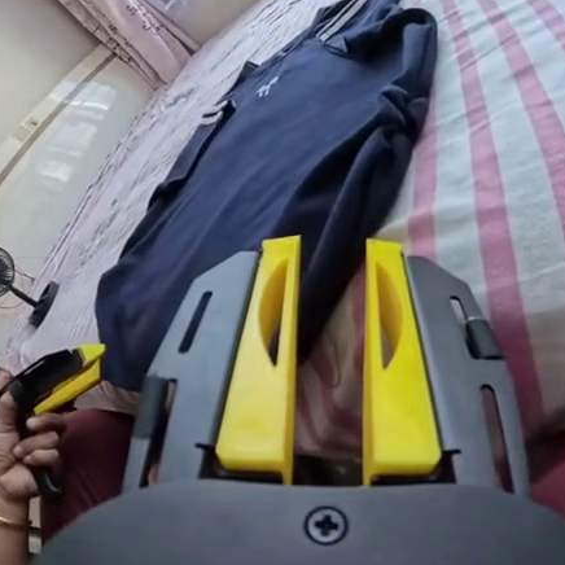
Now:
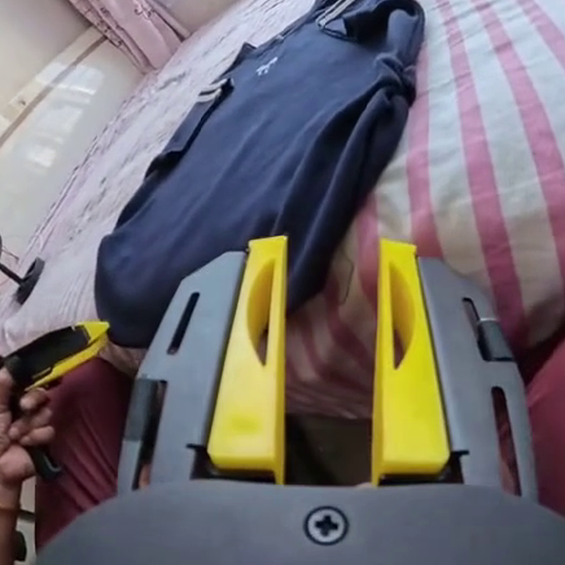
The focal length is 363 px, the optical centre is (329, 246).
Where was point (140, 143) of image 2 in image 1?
[149, 164]
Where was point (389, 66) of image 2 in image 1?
[389, 99]
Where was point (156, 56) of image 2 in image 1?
[166, 71]
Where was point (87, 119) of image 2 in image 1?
[101, 135]
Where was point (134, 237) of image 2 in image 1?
[137, 271]
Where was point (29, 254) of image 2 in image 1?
[43, 276]
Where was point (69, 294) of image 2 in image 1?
[77, 325]
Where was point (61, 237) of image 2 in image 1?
[74, 261]
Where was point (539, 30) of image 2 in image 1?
out of view
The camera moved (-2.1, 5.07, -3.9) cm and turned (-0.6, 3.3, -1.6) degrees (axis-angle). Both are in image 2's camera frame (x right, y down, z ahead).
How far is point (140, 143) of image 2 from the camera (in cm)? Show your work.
In image 1: (149, 164)
Lens distortion: too large to triangulate
Estimated depth ≈ 122.1 cm
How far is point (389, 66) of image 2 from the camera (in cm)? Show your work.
In image 1: (389, 99)
Lens distortion: too large to triangulate
Estimated depth ≈ 32.3 cm
